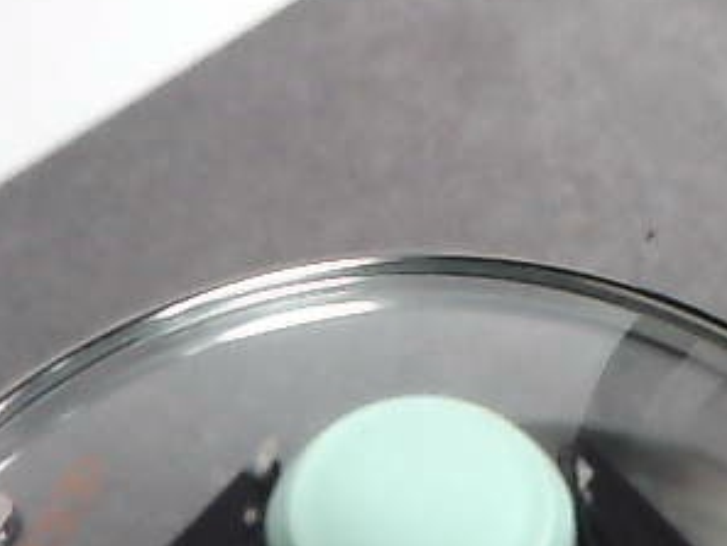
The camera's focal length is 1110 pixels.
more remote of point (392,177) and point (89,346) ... point (392,177)
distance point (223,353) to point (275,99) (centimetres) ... 42.7
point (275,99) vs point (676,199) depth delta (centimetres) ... 9.2
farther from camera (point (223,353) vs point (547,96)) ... point (547,96)
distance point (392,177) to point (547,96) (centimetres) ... 10.4
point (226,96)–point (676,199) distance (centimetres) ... 24.9
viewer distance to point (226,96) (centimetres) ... 60.8
